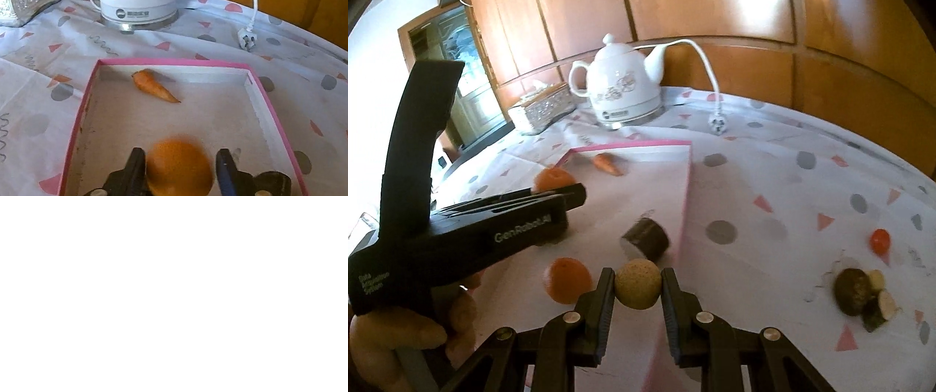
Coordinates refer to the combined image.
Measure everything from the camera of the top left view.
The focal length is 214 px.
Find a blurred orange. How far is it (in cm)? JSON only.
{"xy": [180, 172], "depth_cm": 9.3}
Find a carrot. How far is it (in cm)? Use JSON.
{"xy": [155, 86], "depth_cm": 23.2}
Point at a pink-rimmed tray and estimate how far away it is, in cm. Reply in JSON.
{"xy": [269, 112], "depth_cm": 20.8}
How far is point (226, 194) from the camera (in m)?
0.09
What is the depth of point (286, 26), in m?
0.39
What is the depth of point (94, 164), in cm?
17.2
